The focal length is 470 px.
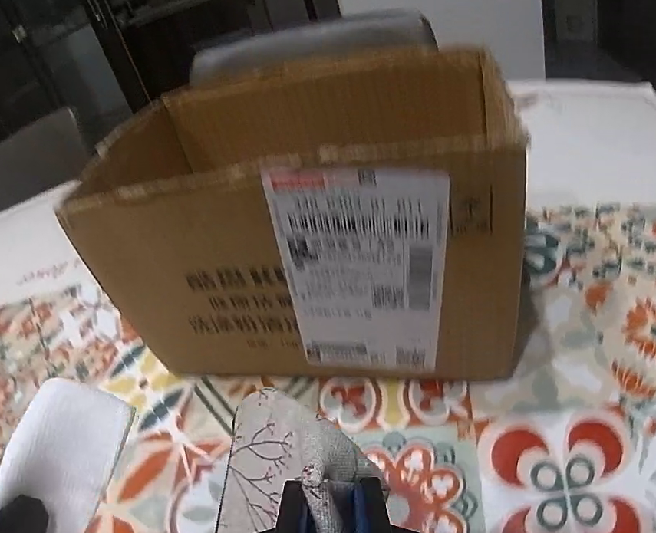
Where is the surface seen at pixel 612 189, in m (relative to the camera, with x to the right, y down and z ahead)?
(0.256, -0.083, 0.374)

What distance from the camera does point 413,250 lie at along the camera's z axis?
200 mm

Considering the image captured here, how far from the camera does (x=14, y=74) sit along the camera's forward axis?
4.719ft

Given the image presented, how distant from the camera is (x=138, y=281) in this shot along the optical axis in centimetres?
24.6

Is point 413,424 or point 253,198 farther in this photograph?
point 413,424

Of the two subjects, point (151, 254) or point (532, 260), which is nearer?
point (151, 254)

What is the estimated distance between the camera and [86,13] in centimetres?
129.3

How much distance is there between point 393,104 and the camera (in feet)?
0.98

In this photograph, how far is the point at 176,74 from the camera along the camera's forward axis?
3.21 m

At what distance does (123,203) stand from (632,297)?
1.038 feet

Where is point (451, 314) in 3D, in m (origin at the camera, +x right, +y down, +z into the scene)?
(0.059, 0.022, 0.222)

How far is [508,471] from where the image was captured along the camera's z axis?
8.46 inches

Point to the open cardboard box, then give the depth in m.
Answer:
[322, 208], 0.193 m

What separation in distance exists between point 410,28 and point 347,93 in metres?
0.37

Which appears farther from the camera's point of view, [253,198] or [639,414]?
[639,414]

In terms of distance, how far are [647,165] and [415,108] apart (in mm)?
278

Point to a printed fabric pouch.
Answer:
[291,462]

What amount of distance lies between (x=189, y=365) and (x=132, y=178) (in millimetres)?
132

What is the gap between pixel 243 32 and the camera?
9.827 ft
